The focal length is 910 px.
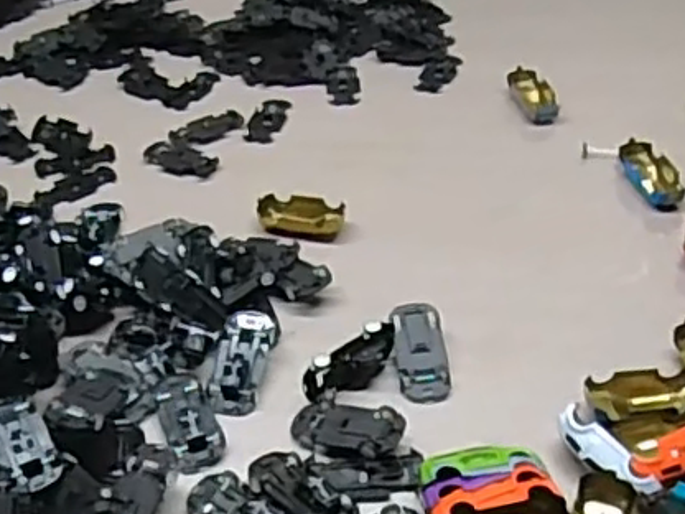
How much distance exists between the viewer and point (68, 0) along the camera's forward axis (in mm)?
995

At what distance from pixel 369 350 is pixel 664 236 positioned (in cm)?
24.2

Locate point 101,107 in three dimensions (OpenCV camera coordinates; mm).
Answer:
(-214, -132, 796)

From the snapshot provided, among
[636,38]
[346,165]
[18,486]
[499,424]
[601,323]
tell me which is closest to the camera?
[18,486]

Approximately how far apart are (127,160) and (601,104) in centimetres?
39.8

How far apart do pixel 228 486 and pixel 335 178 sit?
0.30 m

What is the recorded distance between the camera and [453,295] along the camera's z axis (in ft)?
2.01

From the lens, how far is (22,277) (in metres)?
0.56

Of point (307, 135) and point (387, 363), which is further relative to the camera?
point (307, 135)

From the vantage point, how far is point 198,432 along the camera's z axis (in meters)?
0.51

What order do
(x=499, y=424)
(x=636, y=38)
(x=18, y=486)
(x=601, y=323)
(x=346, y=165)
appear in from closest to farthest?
(x=18, y=486) < (x=499, y=424) < (x=601, y=323) < (x=346, y=165) < (x=636, y=38)

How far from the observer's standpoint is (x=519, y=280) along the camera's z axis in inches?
24.56

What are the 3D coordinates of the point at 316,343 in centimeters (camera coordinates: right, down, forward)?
(-1.6, 5.4, 57.8)

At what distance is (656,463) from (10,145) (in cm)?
56.8

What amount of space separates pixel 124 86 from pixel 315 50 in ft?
0.60

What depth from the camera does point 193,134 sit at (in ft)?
2.50

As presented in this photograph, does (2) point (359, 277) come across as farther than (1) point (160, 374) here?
Yes

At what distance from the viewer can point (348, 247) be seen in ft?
2.13

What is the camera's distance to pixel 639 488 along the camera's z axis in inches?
18.20

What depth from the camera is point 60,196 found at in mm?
711

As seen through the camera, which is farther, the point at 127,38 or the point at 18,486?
the point at 127,38

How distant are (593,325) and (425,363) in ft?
0.39

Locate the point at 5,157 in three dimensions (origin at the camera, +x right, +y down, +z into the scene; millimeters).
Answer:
(-287, -85, 765)
